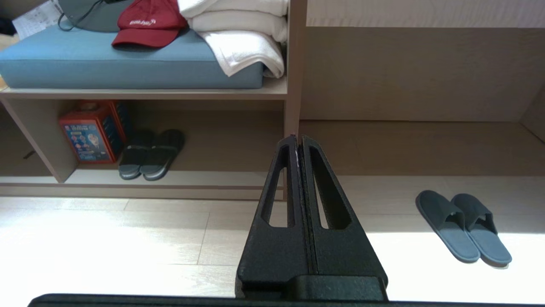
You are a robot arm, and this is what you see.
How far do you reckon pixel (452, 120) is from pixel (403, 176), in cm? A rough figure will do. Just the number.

53

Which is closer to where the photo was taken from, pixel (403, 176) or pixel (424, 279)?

pixel (424, 279)

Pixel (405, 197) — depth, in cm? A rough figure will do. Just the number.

102

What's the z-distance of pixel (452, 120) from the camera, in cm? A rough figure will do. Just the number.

136

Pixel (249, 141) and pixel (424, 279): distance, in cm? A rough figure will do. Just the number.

77

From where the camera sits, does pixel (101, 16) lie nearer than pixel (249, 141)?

yes

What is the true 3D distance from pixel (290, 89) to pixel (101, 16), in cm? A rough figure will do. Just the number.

63

